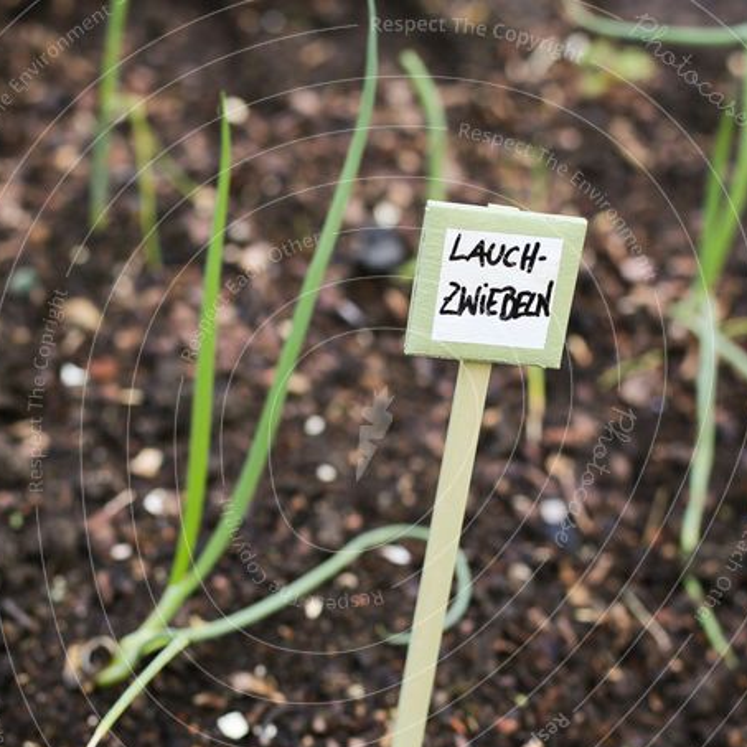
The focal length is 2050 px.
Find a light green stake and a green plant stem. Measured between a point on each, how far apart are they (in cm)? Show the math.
Light green stake: at (472, 325), depth ≈ 60.8 cm
Green plant stem: at (205, 366), depth ≈ 70.7 cm
Difference across the image ≈ 8.8 cm
Depth difference = 70.7 - 60.8 = 9.9 cm
Distance = √(difference across the image² + depth difference²) = √(8.8² + 9.9²) = 13.2 cm
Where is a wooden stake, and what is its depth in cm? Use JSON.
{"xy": [427, 617], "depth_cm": 63.7}
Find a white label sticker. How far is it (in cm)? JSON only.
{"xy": [497, 289], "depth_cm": 60.7}
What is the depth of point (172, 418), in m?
0.88
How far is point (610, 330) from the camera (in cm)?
93.7
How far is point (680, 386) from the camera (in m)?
0.92
